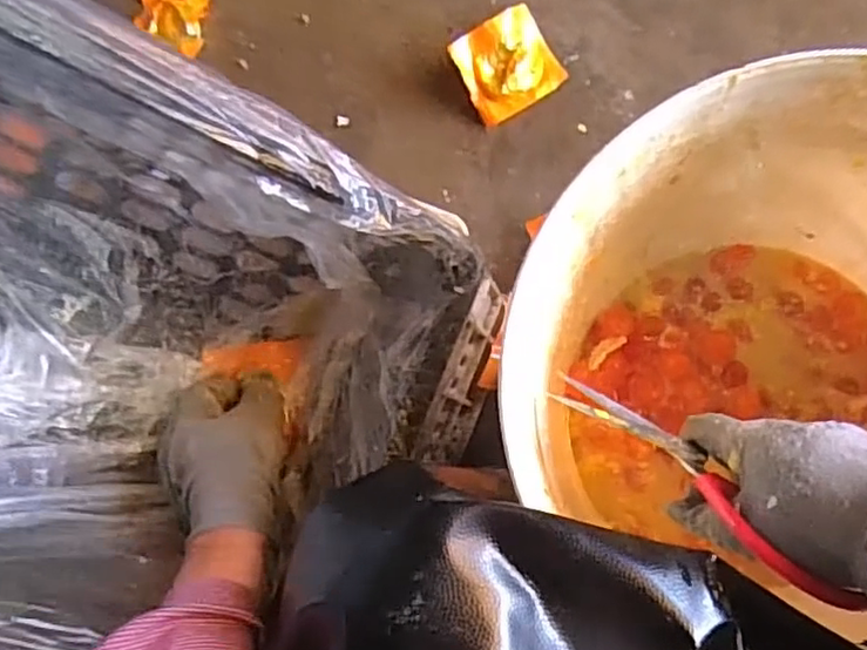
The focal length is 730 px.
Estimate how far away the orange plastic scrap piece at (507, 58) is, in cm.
71.4
